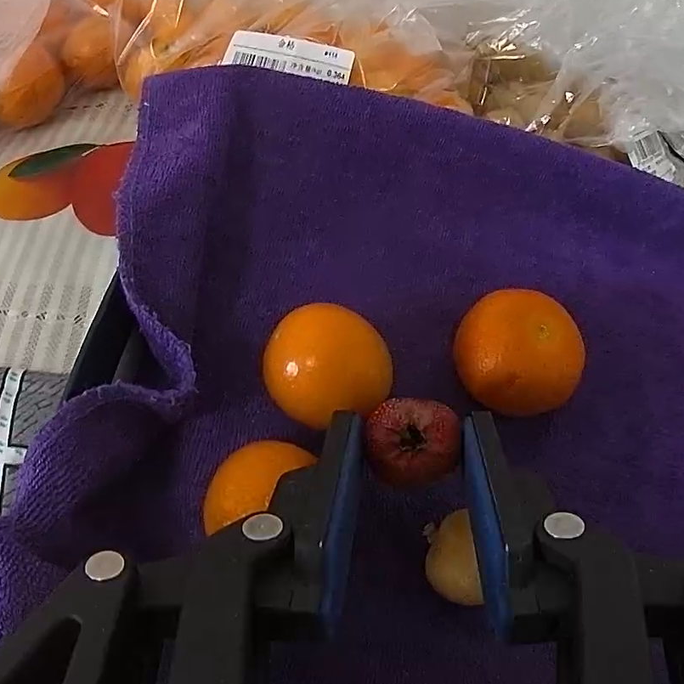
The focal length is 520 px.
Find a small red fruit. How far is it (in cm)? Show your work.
Pixel: (411, 434)
Endpoints: (412, 398), (412, 485)
Size in pixels = 485 - 398 = 87 px
Actual size ≈ 2.0 cm
Distance = focal length × actual size / size in pixels = 520 × 2.0 / 87 = 12.0 cm
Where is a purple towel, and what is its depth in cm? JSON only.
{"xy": [270, 193], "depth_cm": 17.9}
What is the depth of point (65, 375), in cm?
13.2
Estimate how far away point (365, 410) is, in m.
0.129
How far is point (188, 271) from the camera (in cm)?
13.7
